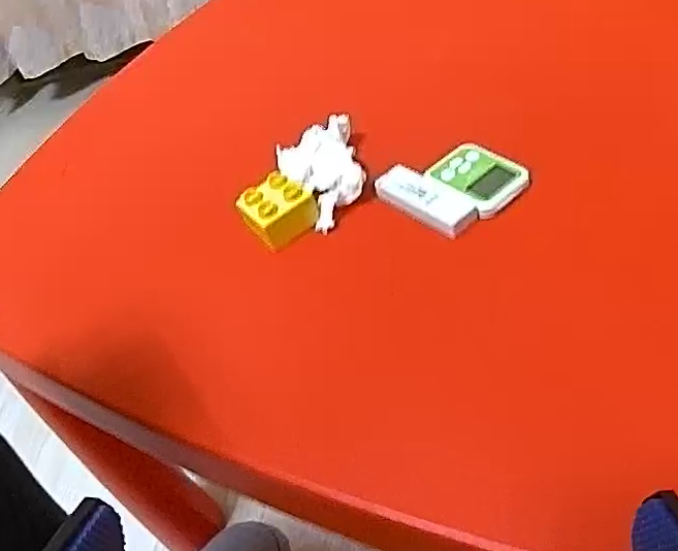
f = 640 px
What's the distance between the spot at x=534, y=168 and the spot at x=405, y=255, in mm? 91mm
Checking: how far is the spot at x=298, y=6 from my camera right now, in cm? 56.2cm
